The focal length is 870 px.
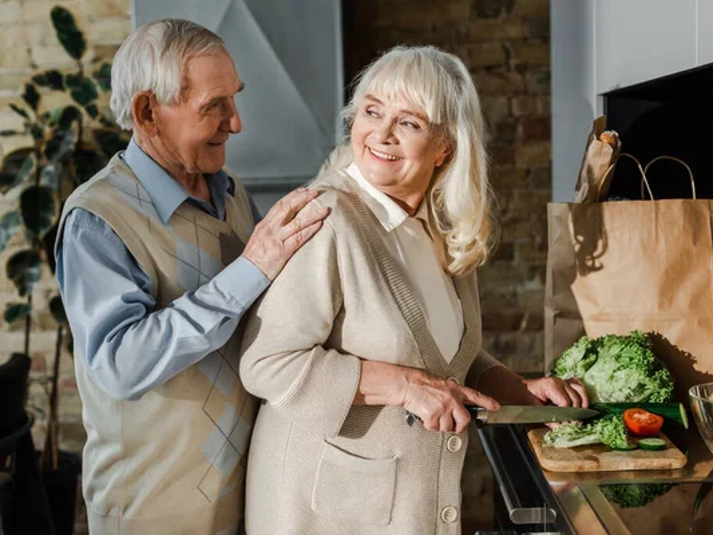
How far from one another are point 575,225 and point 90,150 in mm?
1918

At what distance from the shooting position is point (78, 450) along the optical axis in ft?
10.6

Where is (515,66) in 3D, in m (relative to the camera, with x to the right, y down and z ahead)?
(0.53, -0.67, 2.87)

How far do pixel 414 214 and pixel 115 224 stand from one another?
50 centimetres

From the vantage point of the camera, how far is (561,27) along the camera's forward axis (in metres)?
2.64

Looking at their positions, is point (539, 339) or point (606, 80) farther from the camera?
point (539, 339)

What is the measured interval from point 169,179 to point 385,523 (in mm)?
673

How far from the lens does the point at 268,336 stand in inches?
52.4

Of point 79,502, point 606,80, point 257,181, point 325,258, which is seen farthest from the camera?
point 79,502

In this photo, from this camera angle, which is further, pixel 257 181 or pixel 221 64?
pixel 257 181

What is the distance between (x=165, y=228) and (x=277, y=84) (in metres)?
1.16

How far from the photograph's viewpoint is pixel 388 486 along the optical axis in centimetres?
140

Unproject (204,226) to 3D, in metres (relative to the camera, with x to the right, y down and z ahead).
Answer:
(-0.27, -0.07, 1.52)

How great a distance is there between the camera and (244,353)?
137cm

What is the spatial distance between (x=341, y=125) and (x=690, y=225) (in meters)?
1.08

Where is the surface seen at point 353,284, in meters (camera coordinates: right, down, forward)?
(0.00, 0.03, 1.35)

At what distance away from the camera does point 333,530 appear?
1404 millimetres

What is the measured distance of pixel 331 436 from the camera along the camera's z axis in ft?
4.46

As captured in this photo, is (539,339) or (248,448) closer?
(248,448)

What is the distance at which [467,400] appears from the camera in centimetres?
139

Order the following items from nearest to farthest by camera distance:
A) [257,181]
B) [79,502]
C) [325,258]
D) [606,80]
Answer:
[325,258] → [606,80] → [257,181] → [79,502]

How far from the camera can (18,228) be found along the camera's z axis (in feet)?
10.1

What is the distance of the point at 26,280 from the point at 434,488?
2.03 metres
